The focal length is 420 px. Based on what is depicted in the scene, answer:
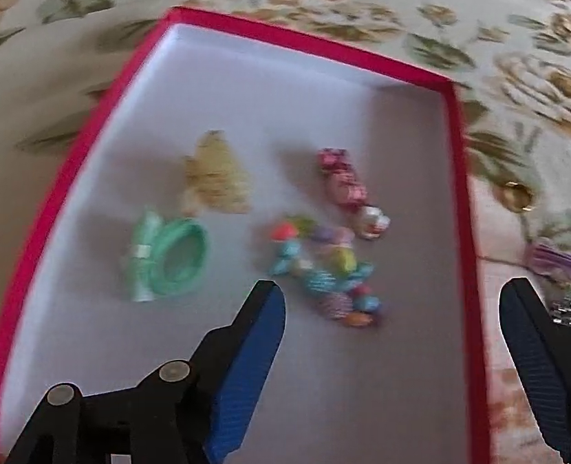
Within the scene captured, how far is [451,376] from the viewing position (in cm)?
18.9

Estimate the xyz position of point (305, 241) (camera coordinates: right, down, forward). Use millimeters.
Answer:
(10, 5, 220)

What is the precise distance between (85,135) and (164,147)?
0.050 meters

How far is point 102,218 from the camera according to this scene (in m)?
0.210

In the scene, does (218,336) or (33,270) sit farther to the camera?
(33,270)

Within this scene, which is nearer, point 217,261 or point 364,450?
point 364,450

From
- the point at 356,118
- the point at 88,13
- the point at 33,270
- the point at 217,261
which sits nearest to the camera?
the point at 33,270

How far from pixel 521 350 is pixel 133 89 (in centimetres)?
24.7

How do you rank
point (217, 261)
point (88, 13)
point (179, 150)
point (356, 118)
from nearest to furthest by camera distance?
point (217, 261) < point (179, 150) < point (356, 118) < point (88, 13)

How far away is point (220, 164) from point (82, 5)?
25.4cm

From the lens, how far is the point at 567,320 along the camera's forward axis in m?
0.210

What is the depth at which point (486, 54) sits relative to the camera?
0.321 meters

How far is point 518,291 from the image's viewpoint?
96 mm

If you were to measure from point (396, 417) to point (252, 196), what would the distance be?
135 millimetres

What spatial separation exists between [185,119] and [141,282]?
0.111m

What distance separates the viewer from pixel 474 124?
28.7 centimetres

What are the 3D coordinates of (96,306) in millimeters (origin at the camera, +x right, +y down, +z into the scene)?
(-93, 37, 189)

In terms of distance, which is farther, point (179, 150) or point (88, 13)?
point (88, 13)

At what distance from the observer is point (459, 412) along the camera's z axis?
17.8 centimetres

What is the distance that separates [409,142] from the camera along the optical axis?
264 millimetres

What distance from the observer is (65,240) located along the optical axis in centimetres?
19.8

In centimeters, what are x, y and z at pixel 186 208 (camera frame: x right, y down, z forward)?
(-4.9, -1.1, 20.7)

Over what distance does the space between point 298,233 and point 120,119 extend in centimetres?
12.7
